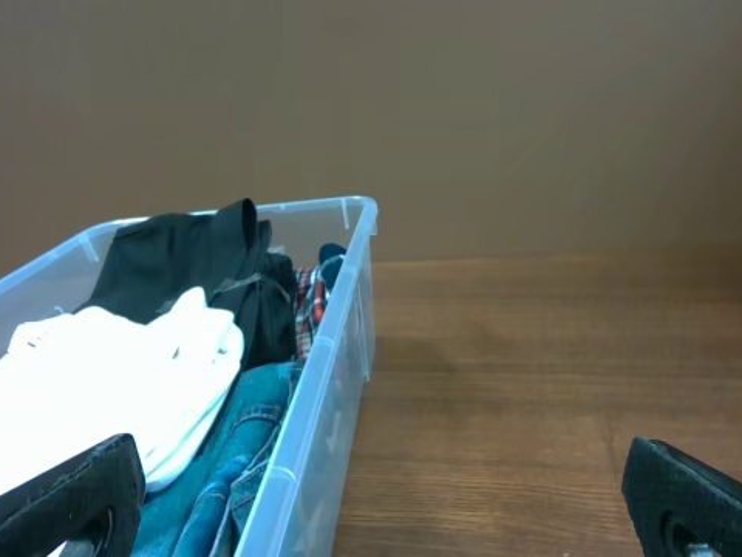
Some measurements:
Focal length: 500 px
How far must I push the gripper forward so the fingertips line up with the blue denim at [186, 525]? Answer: About 6.9 centimeters along the axis.
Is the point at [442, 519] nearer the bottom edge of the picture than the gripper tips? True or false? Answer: True.
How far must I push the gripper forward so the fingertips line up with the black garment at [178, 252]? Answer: About 31.3 centimeters along the axis.
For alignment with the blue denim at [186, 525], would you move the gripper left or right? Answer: From what I can see, left.
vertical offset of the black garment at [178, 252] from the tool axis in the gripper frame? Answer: It's 8.4 centimeters down in the gripper's frame.
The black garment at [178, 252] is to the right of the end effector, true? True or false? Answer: False
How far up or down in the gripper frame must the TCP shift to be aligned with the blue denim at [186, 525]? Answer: You'd move 10.3 centimeters down.
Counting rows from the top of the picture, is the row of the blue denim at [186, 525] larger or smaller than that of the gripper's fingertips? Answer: The row number is larger for the blue denim at [186, 525].
